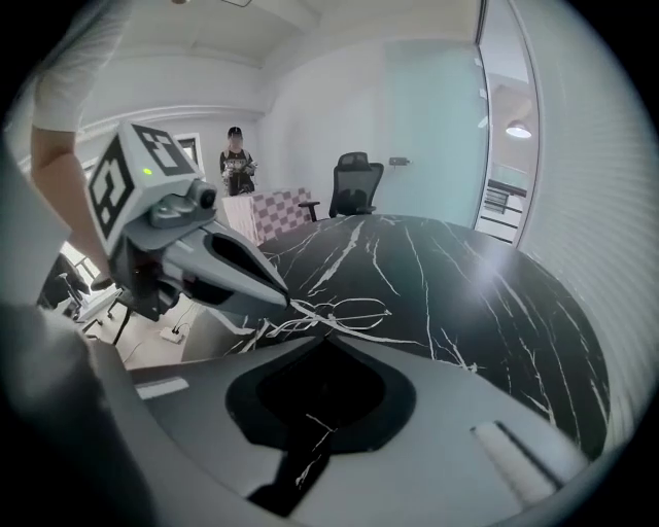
### The black marble table located at (463, 289): less than 50 centimeters from camera?
yes

### depth check: the black office chair beyond the point at (388, 221)?
yes

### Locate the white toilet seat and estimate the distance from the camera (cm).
no white toilet seat in view

### Would you say the point at (455, 190) or the point at (224, 131) is farther from the camera?
the point at (224, 131)

### Find the depth of the point at (427, 215).
137.3 centimeters

